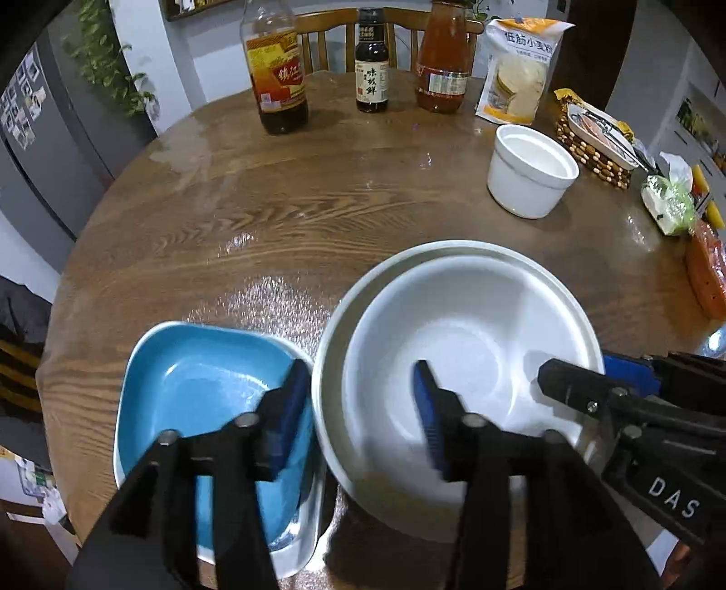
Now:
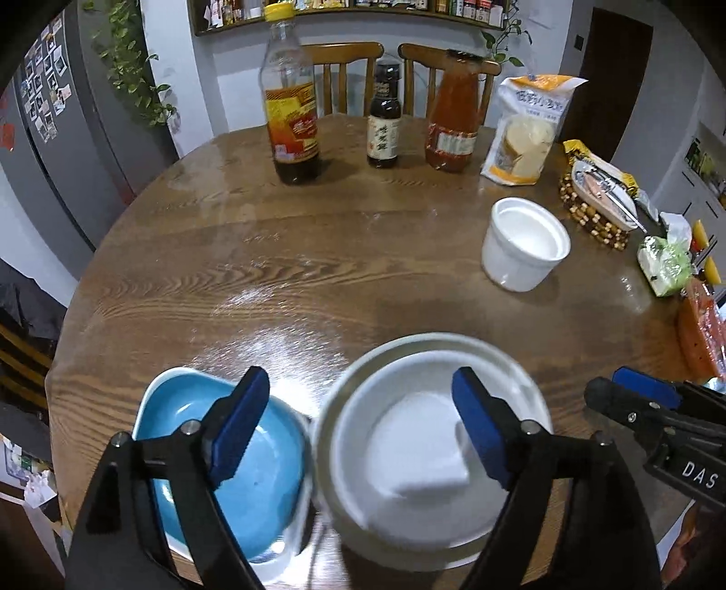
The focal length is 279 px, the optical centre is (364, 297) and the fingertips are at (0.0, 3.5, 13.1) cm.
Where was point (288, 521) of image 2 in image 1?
[304, 494]
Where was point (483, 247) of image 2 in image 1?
[489, 174]
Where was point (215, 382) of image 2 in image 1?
[205, 331]
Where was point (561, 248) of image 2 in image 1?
[570, 171]
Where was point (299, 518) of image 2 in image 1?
[317, 489]
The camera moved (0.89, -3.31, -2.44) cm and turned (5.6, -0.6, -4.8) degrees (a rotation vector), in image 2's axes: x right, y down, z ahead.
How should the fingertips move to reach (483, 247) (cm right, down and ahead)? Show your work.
In image 1: (489, 174)
Lens distortion: too large to triangulate
Estimated depth: about 26.2 cm
Right of the camera: about 12.1 cm
Down from the camera: about -5.1 cm
Offset = (right, down, depth) - fingertips = (12.1, -5.1, 26.2) - (0.0, 3.5, 13.1) = (12.1, -8.6, 13.1) cm
Would the fingertips close on that exact spot? no
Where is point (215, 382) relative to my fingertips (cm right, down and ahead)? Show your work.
In image 1: (205, 331)
Lens distortion: too large to triangulate
Estimated depth: about 16.8 cm
Right of the camera: about -10.4 cm
Down from the camera: about 5.9 cm
Offset = (right, down, depth) - fingertips = (-10.4, 5.9, 16.8) - (0.0, 3.5, 13.1) = (-10.4, 2.4, 3.7) cm
Would the fingertips close on that exact spot? no
